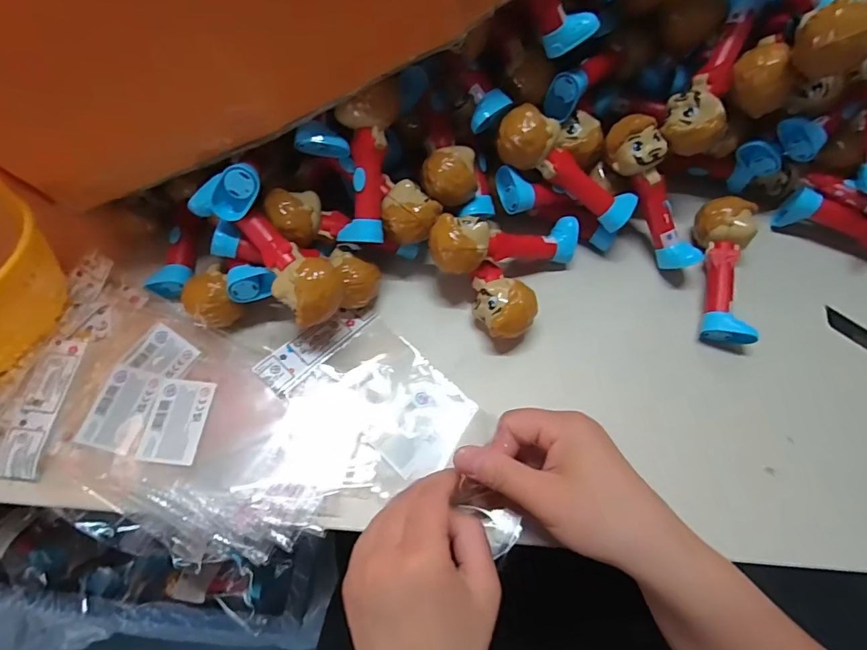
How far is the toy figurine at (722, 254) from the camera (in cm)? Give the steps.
Endpoints: (725, 196), (727, 346)
Physical size ≈ 12.2 cm
Apparent size = √((727 − 725)² + (346 − 196)²) = 150 px
Focal length ≈ 470 px
Distance from the camera = focal length × physical size / apparent size = 470 × 12.2 / 150 = 38.2 cm
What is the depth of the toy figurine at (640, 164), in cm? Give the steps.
Endpoints: (622, 118), (692, 266)
Physical size ≈ 13.2 cm
Apparent size = √((692 − 622)² + (266 − 118)²) = 164 px
Distance from the camera = focal length × physical size / apparent size = 470 × 13.2 / 164 = 37.8 cm
